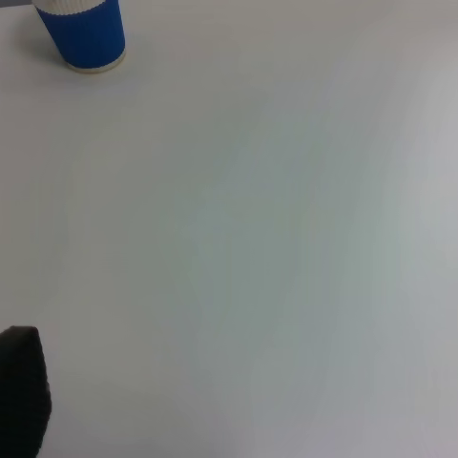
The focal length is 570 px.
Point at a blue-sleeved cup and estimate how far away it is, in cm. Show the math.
Pixel: (81, 33)
Edges: (51, 36), (124, 36)
Span in the image = 124 - 51 = 73 px
Actual span ≈ 6.0 cm
Distance = focal length · actual span / span in the image = 570 · 6.0 / 73 = 46.8 cm
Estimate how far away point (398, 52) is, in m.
0.513
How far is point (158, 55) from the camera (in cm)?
52.6
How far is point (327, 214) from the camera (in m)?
0.403
